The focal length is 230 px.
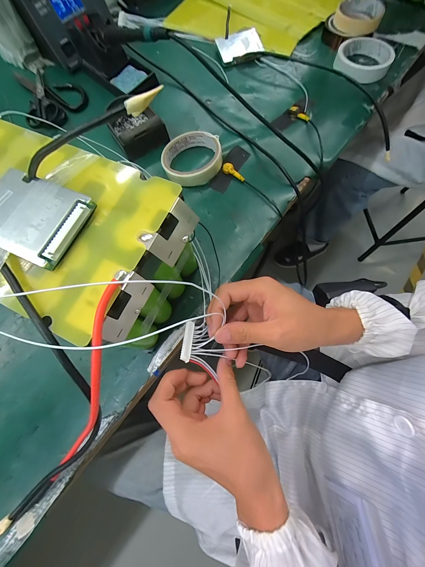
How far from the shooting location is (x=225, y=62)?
43.7 centimetres

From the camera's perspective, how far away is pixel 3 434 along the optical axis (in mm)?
259

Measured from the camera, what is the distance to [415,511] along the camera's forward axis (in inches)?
8.32

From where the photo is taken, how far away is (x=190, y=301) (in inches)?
11.88

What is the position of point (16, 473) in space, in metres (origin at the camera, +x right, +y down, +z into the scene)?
(-0.209, 0.202, 0.247)

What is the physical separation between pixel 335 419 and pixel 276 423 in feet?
0.396

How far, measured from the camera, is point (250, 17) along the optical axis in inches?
19.24

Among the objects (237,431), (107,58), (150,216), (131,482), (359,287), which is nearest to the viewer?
(150,216)

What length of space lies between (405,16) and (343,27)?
195 millimetres

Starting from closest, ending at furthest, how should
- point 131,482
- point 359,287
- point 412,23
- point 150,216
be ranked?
point 150,216 → point 359,287 → point 131,482 → point 412,23

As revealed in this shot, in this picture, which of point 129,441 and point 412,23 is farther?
point 412,23

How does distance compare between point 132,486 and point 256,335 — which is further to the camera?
point 132,486

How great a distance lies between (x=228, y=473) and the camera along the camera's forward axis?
189 mm

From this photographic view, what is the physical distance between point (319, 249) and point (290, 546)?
101.0 centimetres

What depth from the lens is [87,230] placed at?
0.177 metres

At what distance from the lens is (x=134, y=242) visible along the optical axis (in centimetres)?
17.0

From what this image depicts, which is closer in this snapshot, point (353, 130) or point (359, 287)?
point (359, 287)

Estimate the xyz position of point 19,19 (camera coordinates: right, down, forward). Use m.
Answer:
(-0.349, -0.476, 0.419)

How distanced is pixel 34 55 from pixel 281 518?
810 mm

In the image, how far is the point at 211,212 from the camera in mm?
341

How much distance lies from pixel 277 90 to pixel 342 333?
17.27 inches

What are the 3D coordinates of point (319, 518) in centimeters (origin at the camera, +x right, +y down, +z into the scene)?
(14.4, 31.7, 31.3)

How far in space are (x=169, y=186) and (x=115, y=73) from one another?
1.339 ft
